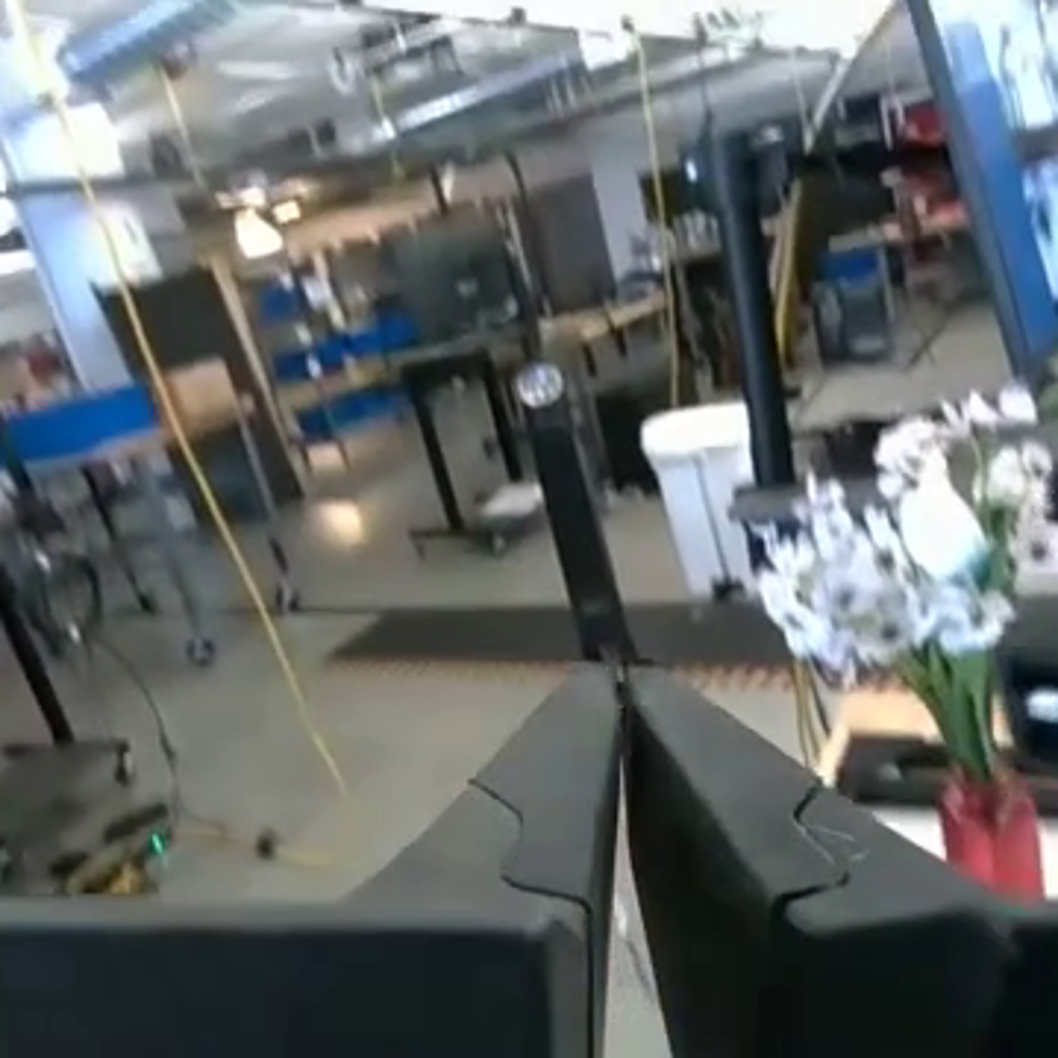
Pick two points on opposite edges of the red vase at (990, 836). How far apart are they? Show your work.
Physical span ≈ 5.1 cm
Edge pixels: (944, 836), (1038, 836)
Span in pixels = 1038 - 944 = 94 px
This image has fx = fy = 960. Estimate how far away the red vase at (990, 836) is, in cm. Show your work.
Depth = focal length · physical span / span in pixels = 960 · 5.1 / 94 = 52.1 cm
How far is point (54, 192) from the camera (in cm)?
535.8
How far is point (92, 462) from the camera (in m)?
3.702
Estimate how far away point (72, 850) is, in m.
2.723
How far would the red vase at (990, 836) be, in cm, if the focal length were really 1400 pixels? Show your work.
Depth = focal length · physical span / span in pixels = 1400 · 5.1 / 94 = 76.0 cm
